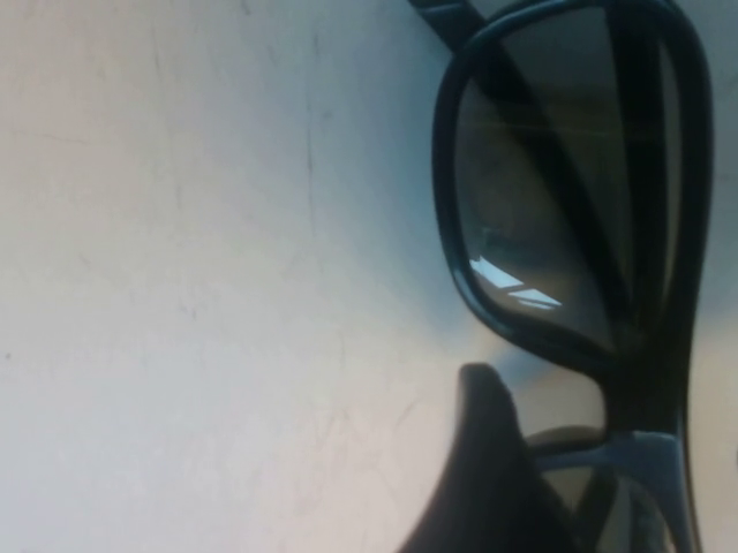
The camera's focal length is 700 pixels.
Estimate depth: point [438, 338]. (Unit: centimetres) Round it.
16 centimetres.

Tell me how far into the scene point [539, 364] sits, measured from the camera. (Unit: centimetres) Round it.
16 centimetres.

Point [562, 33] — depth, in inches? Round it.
5 inches.

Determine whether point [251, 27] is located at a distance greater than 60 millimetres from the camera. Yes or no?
Yes.

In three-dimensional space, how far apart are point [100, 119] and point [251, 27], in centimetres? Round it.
4 centimetres.

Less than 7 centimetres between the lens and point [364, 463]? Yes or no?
No.

